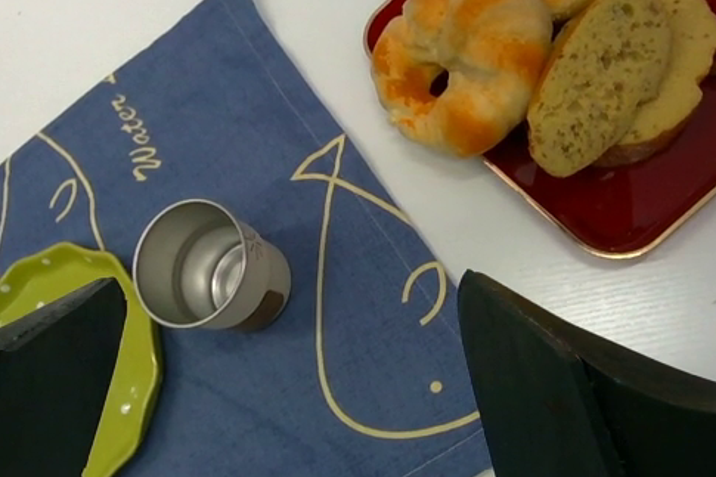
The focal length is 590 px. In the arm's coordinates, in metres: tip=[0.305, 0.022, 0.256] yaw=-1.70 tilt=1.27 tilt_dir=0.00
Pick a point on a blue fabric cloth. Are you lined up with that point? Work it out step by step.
Blue fabric cloth: at (298, 434)
Spot straight below the gripper: (447, 374)
Error right in the image ~ -0.095 m
Error up in the image ~ -0.034 m
Image right, in the arm's axes = (cos(yaw), sin(yaw)) = (cos(-1.70), sin(-1.70)) = (-0.129, -0.992)
Image up, in the arm's axes = (-sin(yaw), cos(yaw)) = (0.992, -0.129)
Move = error right * image right + error up * image up = -0.095 * (-0.129, -0.992) + (-0.034) * (0.992, -0.129) = (-0.021, 0.099) m
Goal = tip + move = (0.305, 0.022) + (-0.021, 0.099) = (0.284, 0.121) m
Length of the move = sqrt((-0.021)**2 + 0.099**2) = 0.101 m
Lined up (within 0.02 m)? 0.101 >= 0.02, so no
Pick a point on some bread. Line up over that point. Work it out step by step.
Bread: at (607, 65)
Spot straight below the gripper: (447, 374)
Error right in the image ~ 0.111 m
Error up in the image ~ 0.153 m
Image right, in the arm's axes = (cos(yaw), sin(yaw)) = (cos(-1.70), sin(-1.70)) = (-0.129, -0.992)
Image up, in the arm's axes = (-sin(yaw), cos(yaw)) = (0.992, -0.129)
Move = error right * image right + error up * image up = 0.111 * (-0.129, -0.992) + 0.153 * (0.992, -0.129) = (0.137, -0.130) m
Goal = tip + move = (0.305, 0.022) + (0.137, -0.130) = (0.442, -0.108) m
Length of the move = sqrt(0.137**2 + (-0.130)**2) = 0.189 m
Already lined up (within 0.02 m)? 0.189 >= 0.02, so no
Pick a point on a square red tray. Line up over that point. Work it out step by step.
Square red tray: at (620, 213)
Spot straight below the gripper: (447, 374)
Error right in the image ~ 0.109 m
Error up in the image ~ 0.085 m
Image right, in the arm's axes = (cos(yaw), sin(yaw)) = (cos(-1.70), sin(-1.70)) = (-0.129, -0.992)
Image up, in the arm's axes = (-sin(yaw), cos(yaw)) = (0.992, -0.129)
Move = error right * image right + error up * image up = 0.109 * (-0.129, -0.992) + 0.085 * (0.992, -0.129) = (0.070, -0.119) m
Goal = tip + move = (0.305, 0.022) + (0.070, -0.119) = (0.375, -0.097) m
Length of the move = sqrt(0.070**2 + (-0.119)**2) = 0.138 m
Already lined up (within 0.02 m)? 0.138 >= 0.02, so no
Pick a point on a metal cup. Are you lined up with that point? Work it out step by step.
Metal cup: at (207, 272)
Spot straight below the gripper: (447, 374)
Error right in the image ~ -0.149 m
Error up in the image ~ 0.070 m
Image right, in the arm's axes = (cos(yaw), sin(yaw)) = (cos(-1.70), sin(-1.70)) = (-0.129, -0.992)
Image up, in the arm's axes = (-sin(yaw), cos(yaw)) = (0.992, -0.129)
Move = error right * image right + error up * image up = -0.149 * (-0.129, -0.992) + 0.070 * (0.992, -0.129) = (0.089, 0.139) m
Goal = tip + move = (0.305, 0.022) + (0.089, 0.139) = (0.394, 0.161) m
Length of the move = sqrt(0.089**2 + 0.139**2) = 0.165 m
Lined up (within 0.02 m)? 0.165 >= 0.02, so no
